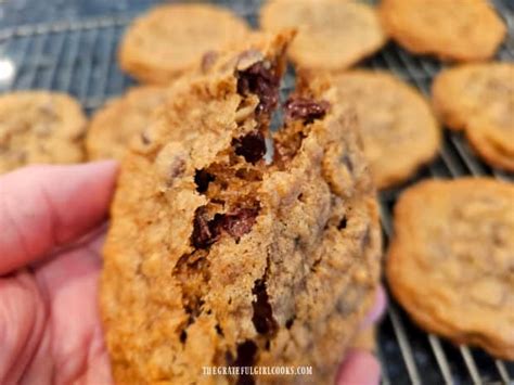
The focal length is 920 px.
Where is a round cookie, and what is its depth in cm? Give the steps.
Position in the image: (176, 39)
Edges: (119, 60), (238, 17)
Apparent size = sqrt((238 - 119)^2 + (60 - 17)^2) = 127 px
Physical size ≈ 6.4 cm
Distance from the camera = focal length * physical size / apparent size = 920 * 6.4 / 127 = 46.4 cm
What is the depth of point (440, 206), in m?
0.378
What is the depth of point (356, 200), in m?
0.306
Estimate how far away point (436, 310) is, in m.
0.346
